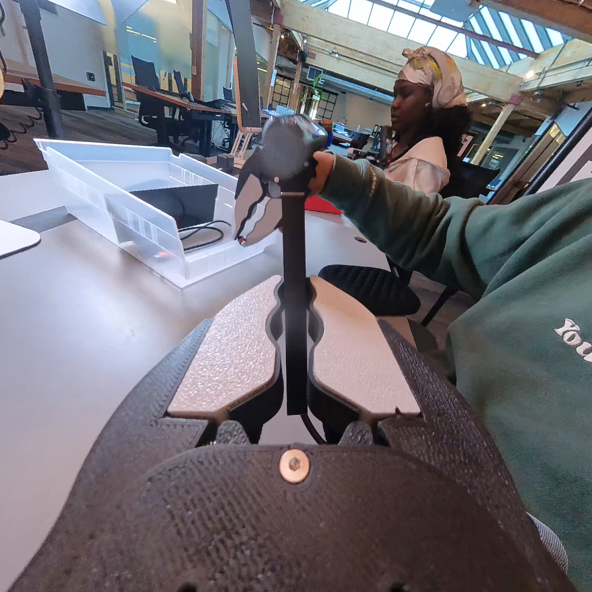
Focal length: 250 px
[request] If I'm looking through this camera, how far away is the slim black USB hub at (293,243)?
[reply] 0.112 m
[request] I want the one farther from the camera, the green sleeve at (448,230) or the grey table at (80,320).
[reply] the green sleeve
[request] Can you tell how far pixel (502,23) is from the camera?
[reply] 4.499 m
[request] camera to pixel (409,208) distance pls
[reply] 0.398 m
[request] I'd like the distance from the camera to pixel (238,361).
[reply] 0.077 m
[request] Tell me how far into the scene pixel (293,189) sits, measured from the camera.
[reply] 0.313 m
